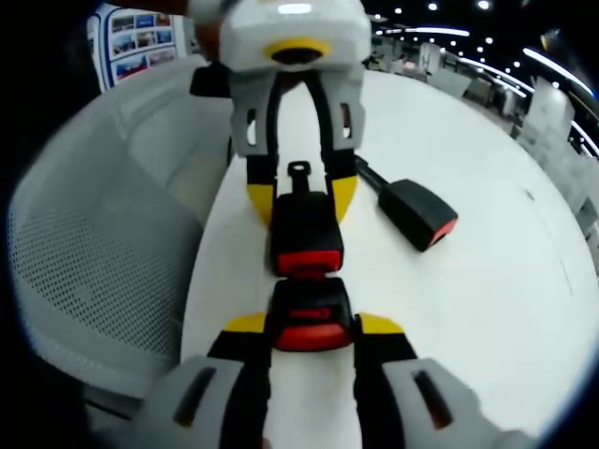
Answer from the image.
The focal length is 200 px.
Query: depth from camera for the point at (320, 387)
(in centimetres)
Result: 9.8cm.
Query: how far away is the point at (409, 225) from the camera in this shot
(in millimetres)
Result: 158mm.
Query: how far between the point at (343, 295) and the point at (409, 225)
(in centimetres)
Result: 9.1cm.
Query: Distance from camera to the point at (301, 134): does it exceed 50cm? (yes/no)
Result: No.
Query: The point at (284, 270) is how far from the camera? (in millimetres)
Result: 134mm.
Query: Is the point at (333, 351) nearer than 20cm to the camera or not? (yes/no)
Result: Yes.
